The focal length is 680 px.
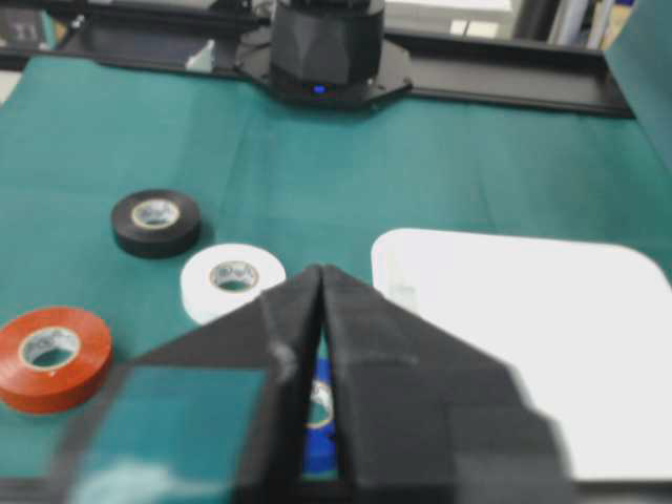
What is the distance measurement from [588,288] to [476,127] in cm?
27.3

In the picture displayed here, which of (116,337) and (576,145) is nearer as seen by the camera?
(116,337)

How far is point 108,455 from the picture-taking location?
0.077m

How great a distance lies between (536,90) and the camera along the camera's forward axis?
83.8cm

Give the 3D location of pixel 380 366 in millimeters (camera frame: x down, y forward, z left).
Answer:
(14, 93, -7)

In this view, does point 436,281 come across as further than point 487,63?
No

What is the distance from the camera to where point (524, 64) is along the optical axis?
0.896m

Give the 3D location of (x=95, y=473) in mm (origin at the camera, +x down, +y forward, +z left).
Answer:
(24, 77, 27)

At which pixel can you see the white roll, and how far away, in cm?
[230, 279], 51.6 cm

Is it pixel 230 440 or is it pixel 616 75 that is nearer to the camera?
pixel 230 440

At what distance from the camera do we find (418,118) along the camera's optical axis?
0.753 metres

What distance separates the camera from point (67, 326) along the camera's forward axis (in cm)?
44.3

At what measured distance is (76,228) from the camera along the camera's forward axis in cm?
54.8

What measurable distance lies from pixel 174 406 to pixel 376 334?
0.120 ft

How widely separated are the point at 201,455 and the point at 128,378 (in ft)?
0.048

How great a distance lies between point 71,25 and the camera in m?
0.868

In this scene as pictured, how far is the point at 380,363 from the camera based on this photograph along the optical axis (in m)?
0.094

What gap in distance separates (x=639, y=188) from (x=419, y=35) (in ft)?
1.217
